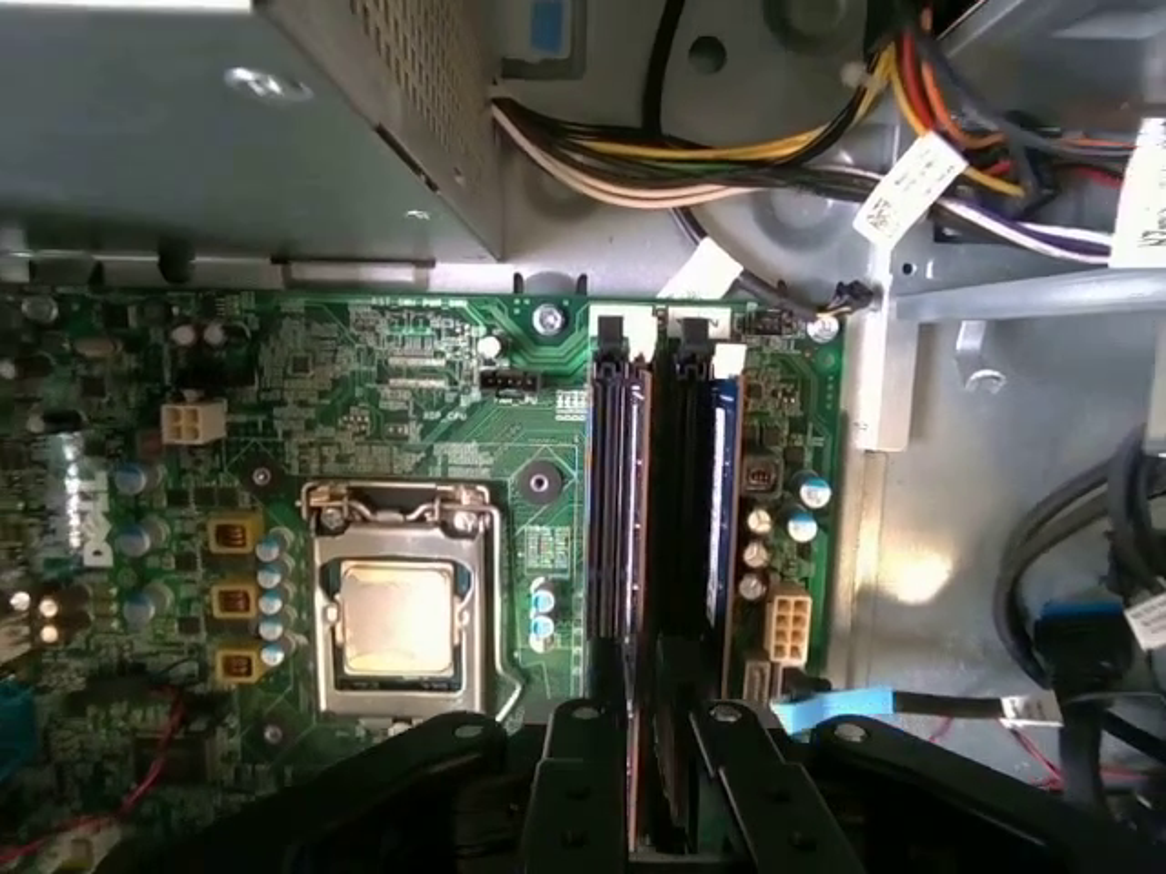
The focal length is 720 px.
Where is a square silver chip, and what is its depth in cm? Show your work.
Pixel: (394, 632)
Endpoints: (341, 617), (454, 620)
Size in the image = sqrt((454 - 341)^2 + (620 - 617)^2) = 113 px
Physical size: about 3.1 cm
Depth = focal length * physical size / size in the image = 720 * 3.1 / 113 = 19.8 cm
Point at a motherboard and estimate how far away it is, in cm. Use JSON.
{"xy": [310, 523], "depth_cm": 19.2}
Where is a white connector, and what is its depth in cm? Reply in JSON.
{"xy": [195, 423], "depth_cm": 18.1}
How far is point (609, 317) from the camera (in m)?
0.171
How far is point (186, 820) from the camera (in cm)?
20.8
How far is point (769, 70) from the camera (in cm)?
18.9
